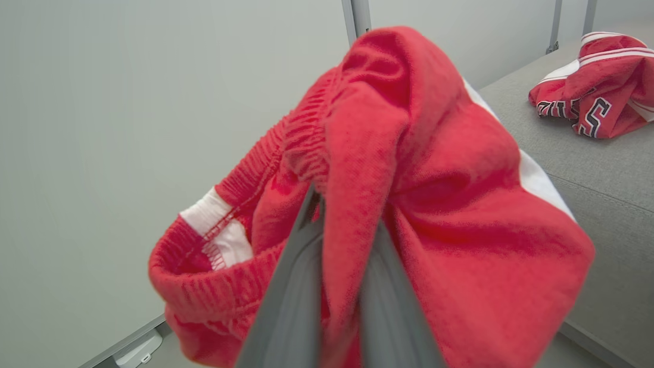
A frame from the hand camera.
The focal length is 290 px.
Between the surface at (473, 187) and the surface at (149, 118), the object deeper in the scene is the surface at (149, 118).
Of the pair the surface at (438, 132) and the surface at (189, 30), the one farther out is the surface at (189, 30).
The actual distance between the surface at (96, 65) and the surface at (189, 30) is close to 155 mm.
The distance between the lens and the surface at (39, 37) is 409 mm.
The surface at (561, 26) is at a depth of 1186 mm.
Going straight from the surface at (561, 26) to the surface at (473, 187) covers 1653 mm.
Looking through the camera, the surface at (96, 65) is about 458 mm away.
